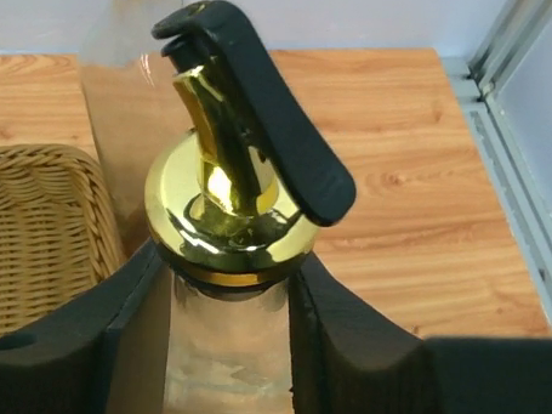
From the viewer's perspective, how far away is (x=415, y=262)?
396mm

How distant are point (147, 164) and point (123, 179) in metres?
0.031

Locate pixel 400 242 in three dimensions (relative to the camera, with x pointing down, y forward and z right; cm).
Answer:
(2.6, 40.3, 9.4)

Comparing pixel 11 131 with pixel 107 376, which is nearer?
pixel 107 376

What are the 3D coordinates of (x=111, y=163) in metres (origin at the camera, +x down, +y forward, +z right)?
(-0.022, 0.259, -0.083)

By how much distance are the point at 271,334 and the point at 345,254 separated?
0.264 metres

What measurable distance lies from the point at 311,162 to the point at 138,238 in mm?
256

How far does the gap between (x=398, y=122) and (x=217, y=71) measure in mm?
405

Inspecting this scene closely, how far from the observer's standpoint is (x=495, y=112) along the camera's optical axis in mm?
527

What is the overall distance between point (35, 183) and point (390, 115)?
29.8 cm

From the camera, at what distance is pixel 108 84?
0.682 ft

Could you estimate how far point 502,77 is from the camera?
52.7 cm

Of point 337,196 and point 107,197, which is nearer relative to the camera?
point 337,196

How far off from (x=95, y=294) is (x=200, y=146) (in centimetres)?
3.5

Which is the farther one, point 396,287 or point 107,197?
point 396,287

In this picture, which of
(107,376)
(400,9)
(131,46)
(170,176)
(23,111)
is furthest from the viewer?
(400,9)

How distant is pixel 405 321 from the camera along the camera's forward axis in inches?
14.67

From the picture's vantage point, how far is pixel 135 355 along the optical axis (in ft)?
0.314

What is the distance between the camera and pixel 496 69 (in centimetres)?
52.4

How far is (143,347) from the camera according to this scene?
0.103 m

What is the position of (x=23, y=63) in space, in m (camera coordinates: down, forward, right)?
(-0.126, 0.440, -0.222)

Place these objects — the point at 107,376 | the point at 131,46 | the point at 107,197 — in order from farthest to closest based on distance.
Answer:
the point at 107,197
the point at 131,46
the point at 107,376

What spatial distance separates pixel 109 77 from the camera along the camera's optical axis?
205mm
